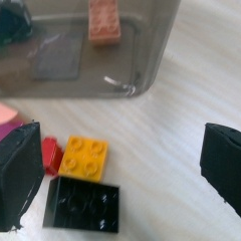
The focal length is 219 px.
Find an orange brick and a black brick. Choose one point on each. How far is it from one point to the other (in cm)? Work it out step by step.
Orange brick: pixel (104, 20), depth ~ 23.2 cm
Black brick: pixel (83, 205), depth ~ 14.3 cm
Difference across the image ~ 16.3 cm
Depth difference = 23.2 - 14.3 = 8.9 cm
Total distance = sqrt(difference across the image**2 + depth difference**2) = sqrt(16.3**2 + 8.9**2) = 18.6 cm
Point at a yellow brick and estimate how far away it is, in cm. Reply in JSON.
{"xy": [84, 159], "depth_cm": 16.3}
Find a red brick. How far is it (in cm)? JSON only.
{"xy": [51, 154], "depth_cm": 15.6}
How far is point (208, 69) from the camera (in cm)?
21.8
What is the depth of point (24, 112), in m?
0.212
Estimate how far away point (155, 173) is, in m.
0.173
